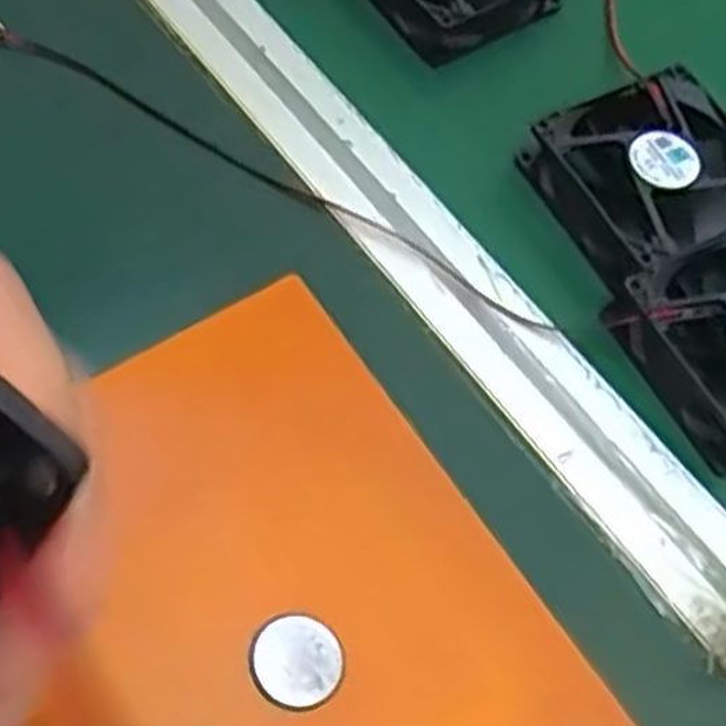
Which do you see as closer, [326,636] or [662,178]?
[326,636]

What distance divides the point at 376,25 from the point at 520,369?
0.219m

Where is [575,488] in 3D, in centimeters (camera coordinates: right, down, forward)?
(7.7, 4.7, 37.3)

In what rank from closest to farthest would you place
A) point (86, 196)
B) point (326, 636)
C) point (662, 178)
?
point (326, 636), point (662, 178), point (86, 196)

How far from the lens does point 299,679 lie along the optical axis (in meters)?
0.299

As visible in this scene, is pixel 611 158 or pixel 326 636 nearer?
pixel 326 636

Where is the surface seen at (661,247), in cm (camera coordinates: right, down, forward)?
(11.4, -4.5, 40.1)

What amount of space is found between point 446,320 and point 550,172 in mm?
86

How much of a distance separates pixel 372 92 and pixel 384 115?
1.9cm

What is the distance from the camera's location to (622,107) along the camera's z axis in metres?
0.434

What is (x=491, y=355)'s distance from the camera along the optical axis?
0.390 m

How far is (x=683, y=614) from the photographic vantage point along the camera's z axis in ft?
1.172

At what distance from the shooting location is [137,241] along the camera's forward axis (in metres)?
0.611

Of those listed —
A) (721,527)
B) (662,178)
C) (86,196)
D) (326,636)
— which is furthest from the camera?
(86,196)

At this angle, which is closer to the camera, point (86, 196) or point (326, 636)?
point (326, 636)

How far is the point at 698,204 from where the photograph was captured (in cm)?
42.1

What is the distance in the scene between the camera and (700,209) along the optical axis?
16.55 inches

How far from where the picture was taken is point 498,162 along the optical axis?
0.589 m

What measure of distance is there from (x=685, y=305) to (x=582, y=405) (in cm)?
5.4

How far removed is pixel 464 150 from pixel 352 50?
0.318 ft

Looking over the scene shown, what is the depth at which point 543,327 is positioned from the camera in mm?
397

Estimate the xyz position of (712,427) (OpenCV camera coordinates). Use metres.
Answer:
(0.129, 0.025, 0.387)
